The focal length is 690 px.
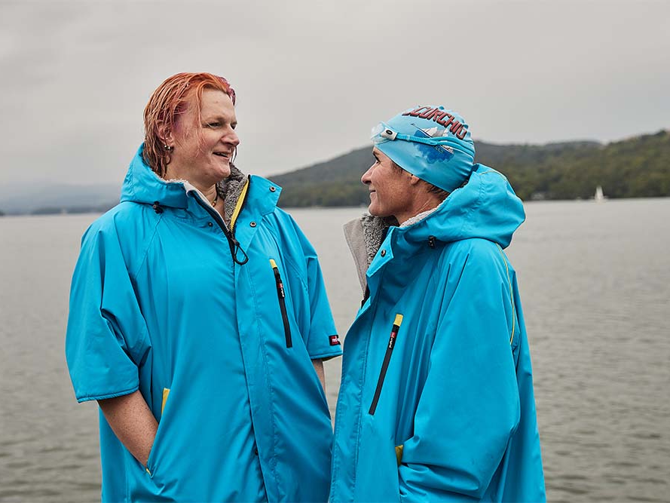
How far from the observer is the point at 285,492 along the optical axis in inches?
122

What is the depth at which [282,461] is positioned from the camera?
3.14 meters

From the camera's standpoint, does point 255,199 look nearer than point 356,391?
No

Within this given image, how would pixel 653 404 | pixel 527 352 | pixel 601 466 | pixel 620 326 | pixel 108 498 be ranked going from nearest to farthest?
pixel 527 352 → pixel 108 498 → pixel 601 466 → pixel 653 404 → pixel 620 326

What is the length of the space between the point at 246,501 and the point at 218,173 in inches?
57.6

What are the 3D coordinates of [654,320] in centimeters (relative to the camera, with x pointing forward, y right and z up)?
(2078, 975, -209)

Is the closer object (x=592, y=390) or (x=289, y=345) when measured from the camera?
(x=289, y=345)

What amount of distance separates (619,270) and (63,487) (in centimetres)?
2947

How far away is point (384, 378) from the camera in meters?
2.67

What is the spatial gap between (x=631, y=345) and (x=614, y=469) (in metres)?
8.50

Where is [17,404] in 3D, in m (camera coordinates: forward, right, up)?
(15.10, -6.90, -3.33)

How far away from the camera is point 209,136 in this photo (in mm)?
3108

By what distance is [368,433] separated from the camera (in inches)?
105

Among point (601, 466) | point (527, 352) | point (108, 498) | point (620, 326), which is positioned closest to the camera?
point (527, 352)

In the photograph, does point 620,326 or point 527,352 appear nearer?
point 527,352

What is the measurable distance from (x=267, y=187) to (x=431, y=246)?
1049 mm

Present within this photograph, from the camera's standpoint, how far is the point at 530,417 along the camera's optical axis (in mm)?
2592

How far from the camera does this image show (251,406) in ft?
10.1

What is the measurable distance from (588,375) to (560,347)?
2.78 metres

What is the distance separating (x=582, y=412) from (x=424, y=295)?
11281 millimetres

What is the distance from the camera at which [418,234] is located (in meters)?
2.61

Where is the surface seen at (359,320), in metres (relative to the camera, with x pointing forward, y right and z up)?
(2.82, 0.10, -0.28)

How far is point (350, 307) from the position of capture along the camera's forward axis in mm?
26306
